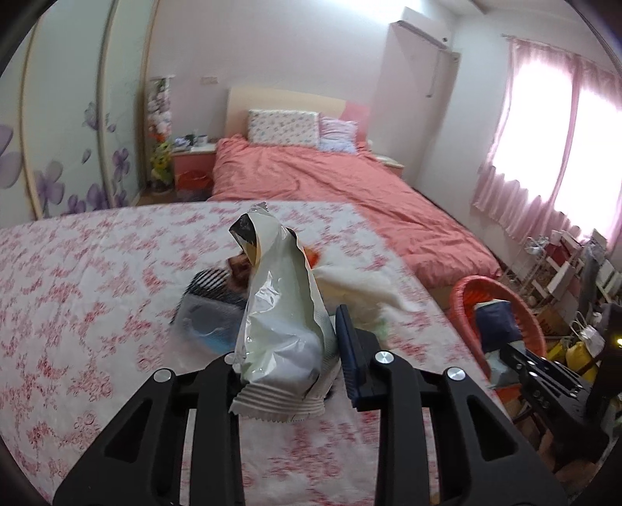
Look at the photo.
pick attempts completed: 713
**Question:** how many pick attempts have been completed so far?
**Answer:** 713 pick attempts have been completed.

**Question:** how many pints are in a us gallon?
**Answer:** 8 pints

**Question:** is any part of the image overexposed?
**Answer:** yes, the window is blown out

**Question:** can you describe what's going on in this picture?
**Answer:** a black gripper is holding a crumpled silvery wrapper above a table with a red and white floral cloth. behind it is a bedroom with a coral-coloured bed, a bright curtained window and an air conditioner on the wall. there's also a red basket and some clutter on the right.

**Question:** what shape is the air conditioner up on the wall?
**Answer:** a long, rounded box

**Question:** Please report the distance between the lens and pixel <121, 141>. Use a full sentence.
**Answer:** Judging by eye, pixel <121, 141> is 132.5 cm from the camera.

